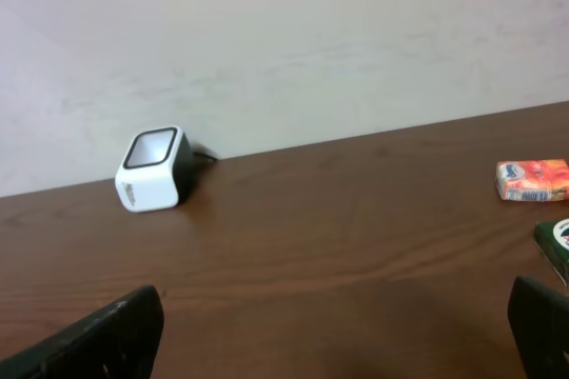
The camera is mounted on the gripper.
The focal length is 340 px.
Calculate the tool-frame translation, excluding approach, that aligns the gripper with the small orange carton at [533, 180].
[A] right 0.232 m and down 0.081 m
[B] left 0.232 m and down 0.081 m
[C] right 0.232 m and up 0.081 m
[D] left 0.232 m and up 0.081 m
A

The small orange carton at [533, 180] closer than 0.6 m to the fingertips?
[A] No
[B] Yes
B

